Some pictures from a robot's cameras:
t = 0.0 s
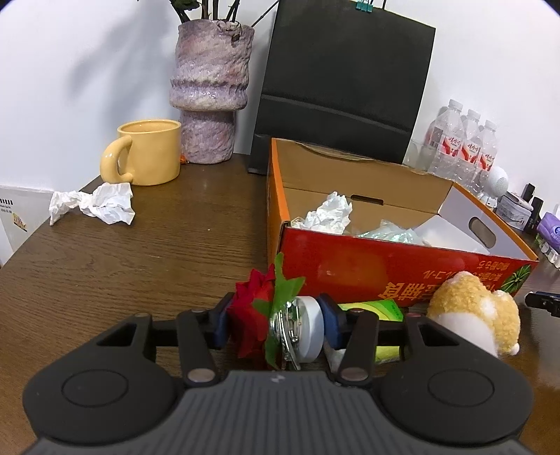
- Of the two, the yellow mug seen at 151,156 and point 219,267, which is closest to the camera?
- Point 219,267.
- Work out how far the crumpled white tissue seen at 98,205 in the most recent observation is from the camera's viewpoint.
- 240 mm.
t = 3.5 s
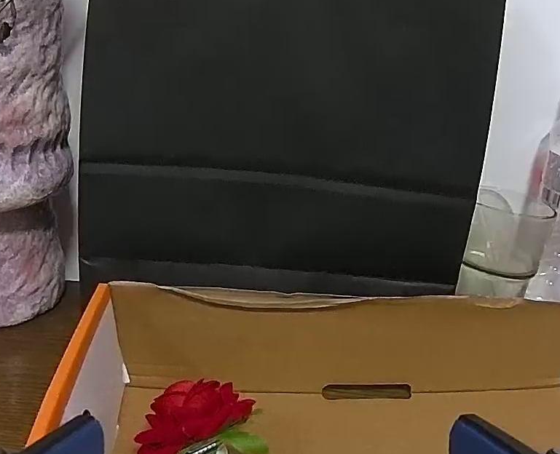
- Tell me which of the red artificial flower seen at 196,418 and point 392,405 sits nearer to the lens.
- The red artificial flower seen at 196,418.
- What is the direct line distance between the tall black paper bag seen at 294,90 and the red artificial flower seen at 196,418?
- 194 mm.
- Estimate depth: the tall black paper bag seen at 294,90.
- 320 mm.
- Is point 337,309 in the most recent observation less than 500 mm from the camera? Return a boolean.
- True
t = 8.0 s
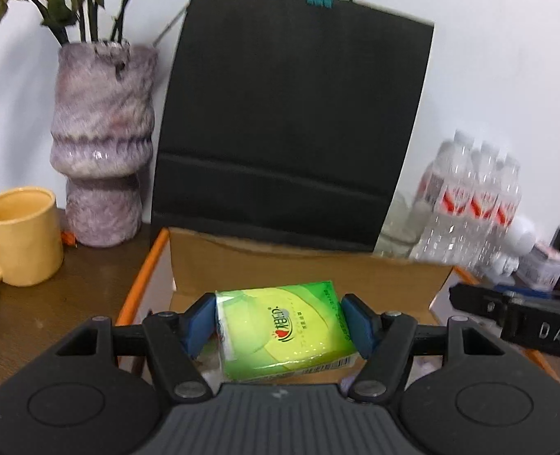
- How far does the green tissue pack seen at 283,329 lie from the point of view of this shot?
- 127 mm.
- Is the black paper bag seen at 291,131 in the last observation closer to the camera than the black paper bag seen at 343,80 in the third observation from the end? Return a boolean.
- True
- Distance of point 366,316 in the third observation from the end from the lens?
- 97 mm.
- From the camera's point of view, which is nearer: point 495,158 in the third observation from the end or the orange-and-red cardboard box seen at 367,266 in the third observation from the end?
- The orange-and-red cardboard box seen at 367,266 in the third observation from the end.
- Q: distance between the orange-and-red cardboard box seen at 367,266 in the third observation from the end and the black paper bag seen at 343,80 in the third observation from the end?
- 308 mm.
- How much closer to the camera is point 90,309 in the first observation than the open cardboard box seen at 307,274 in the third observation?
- 147 mm.
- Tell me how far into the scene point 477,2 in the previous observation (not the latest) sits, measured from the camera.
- 294 mm.
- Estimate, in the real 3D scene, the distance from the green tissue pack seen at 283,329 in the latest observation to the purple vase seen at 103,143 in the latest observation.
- 269 mm.
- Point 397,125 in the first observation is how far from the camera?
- 367 mm.
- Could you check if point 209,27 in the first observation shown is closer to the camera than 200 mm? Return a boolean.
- False
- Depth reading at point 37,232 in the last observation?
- 230 mm.
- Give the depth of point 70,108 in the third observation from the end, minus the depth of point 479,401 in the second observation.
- 90 mm.
